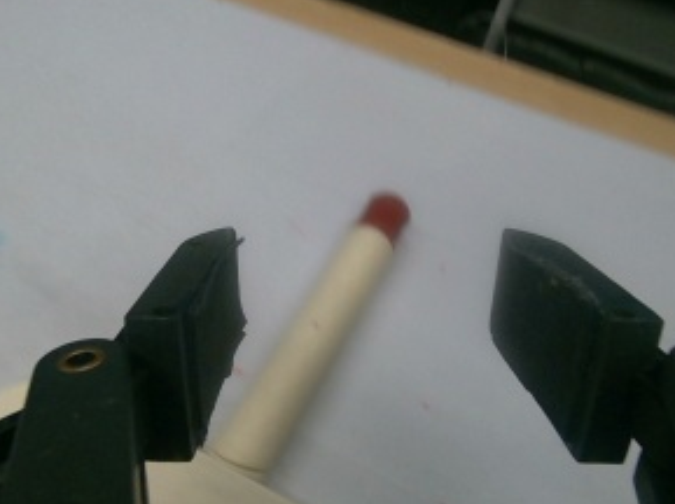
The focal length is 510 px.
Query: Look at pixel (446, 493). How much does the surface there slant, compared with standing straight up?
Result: Roughly 90°
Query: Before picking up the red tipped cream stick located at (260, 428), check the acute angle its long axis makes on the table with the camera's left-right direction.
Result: Roughly 65°
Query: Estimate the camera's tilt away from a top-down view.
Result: Roughly 41°
